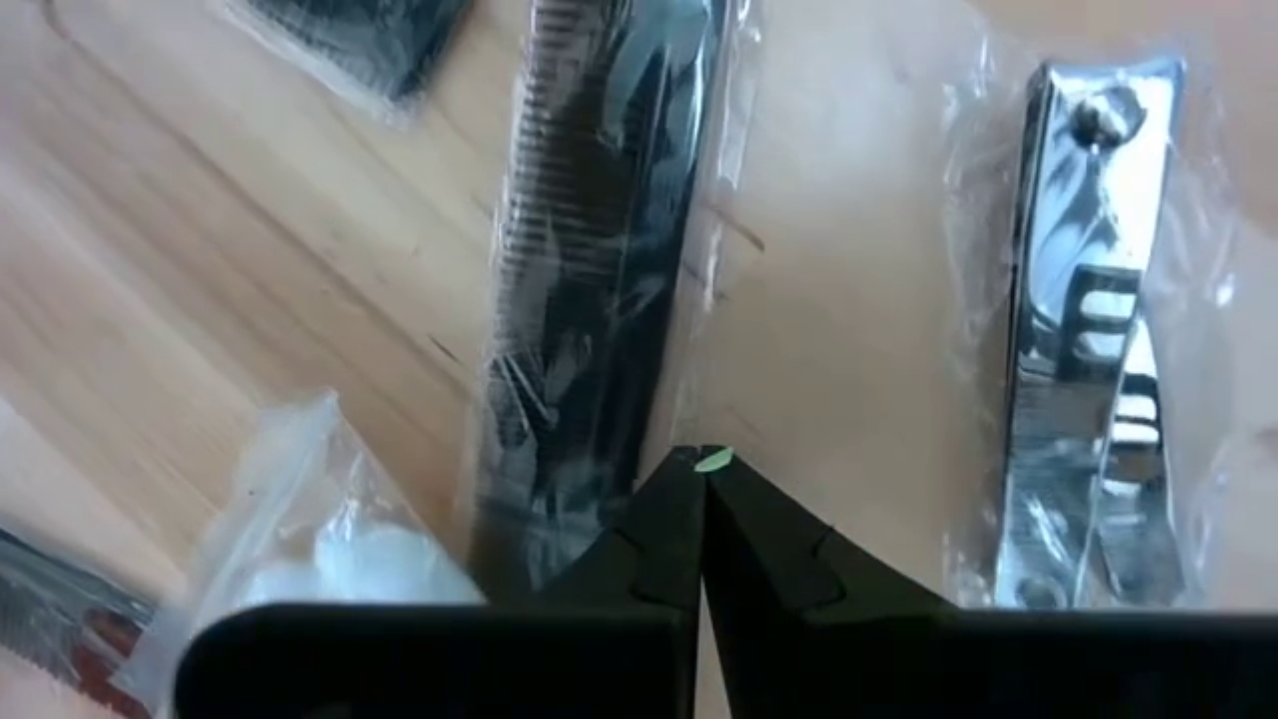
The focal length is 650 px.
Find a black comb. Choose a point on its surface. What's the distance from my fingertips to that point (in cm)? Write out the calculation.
Where the fingertips would meet: pixel (702, 473), depth ≈ 10.9 cm
Black comb: pixel (620, 80), depth ≈ 9.9 cm
Ahead = object depth - fingertip depth = 9.9 - 10.9 = -1.0 cm
Right of the fingertips ≈ -1.4 cm
Down from the fingertips ≈ -6.2 cm
Distance = √(ahead² + right² + down²) = √((-1.0)² + (-1.4)² + (-6.2)²) = 6.4 cm
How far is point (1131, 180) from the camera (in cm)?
8.3
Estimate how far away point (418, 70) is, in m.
0.108
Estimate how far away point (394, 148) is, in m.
0.111
